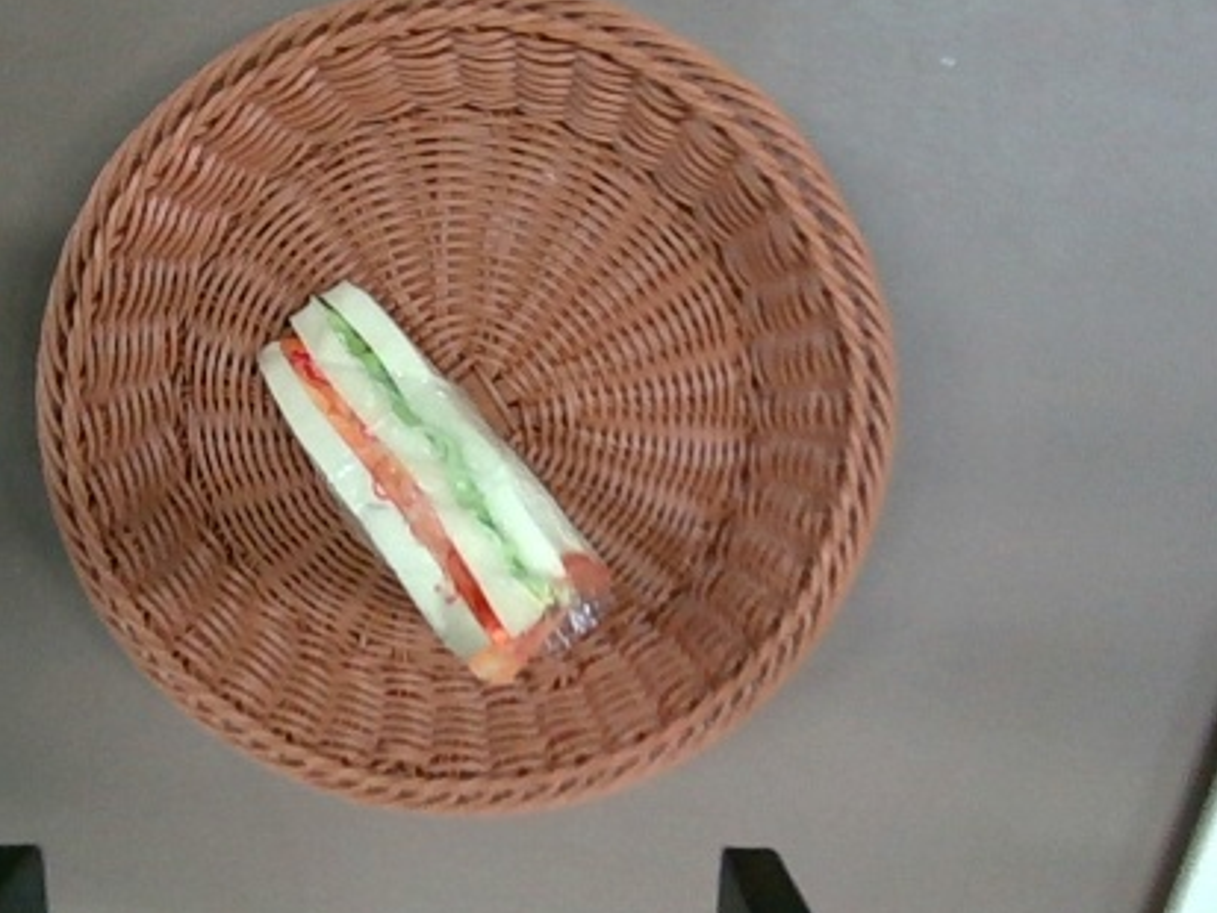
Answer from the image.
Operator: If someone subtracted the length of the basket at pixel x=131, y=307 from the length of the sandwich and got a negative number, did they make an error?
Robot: no
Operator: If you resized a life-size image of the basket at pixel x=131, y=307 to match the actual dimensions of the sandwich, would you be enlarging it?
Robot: no
